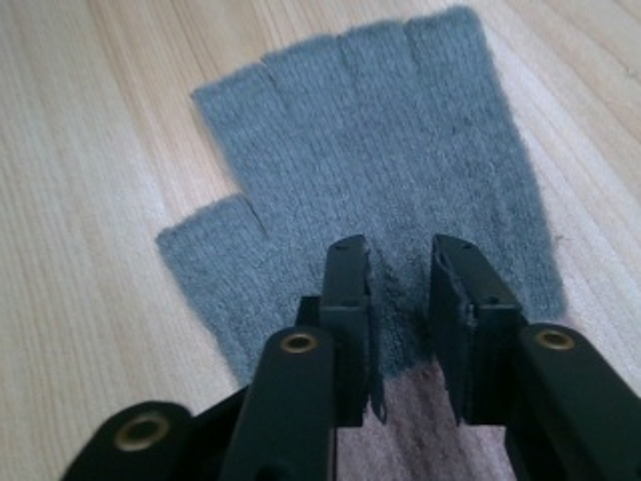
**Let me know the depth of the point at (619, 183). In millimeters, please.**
About 122 mm.

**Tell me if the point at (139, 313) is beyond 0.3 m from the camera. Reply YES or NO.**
NO.

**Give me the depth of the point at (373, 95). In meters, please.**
About 0.137 m.

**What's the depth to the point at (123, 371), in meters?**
About 0.129 m.

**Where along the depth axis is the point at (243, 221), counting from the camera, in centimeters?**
About 13.4 cm.

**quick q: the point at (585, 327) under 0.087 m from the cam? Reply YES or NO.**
NO.

